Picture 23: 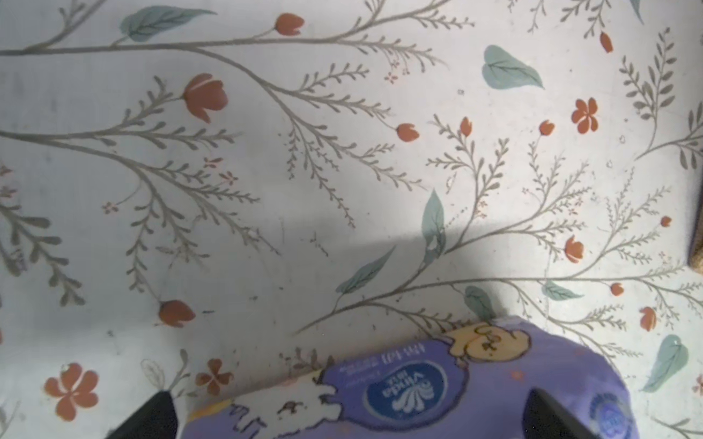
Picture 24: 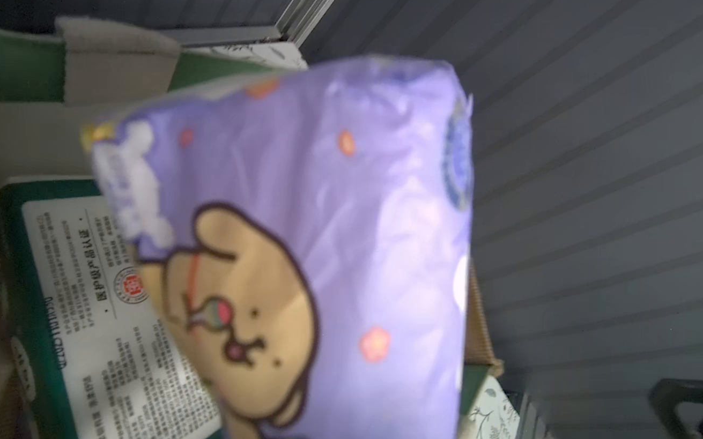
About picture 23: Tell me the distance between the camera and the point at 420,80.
15 centimetres
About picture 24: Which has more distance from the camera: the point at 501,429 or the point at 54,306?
The point at 501,429
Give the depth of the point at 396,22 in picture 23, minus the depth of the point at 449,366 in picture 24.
9 centimetres
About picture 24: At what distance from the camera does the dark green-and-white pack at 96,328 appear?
16 centimetres
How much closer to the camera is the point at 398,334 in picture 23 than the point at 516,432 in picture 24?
45 centimetres
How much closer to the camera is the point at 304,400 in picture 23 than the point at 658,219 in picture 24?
33 centimetres
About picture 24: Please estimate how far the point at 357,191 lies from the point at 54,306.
16 centimetres
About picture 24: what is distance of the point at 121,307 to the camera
17 centimetres
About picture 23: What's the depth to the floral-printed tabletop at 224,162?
13 centimetres
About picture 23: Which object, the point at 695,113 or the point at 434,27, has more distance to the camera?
The point at 695,113
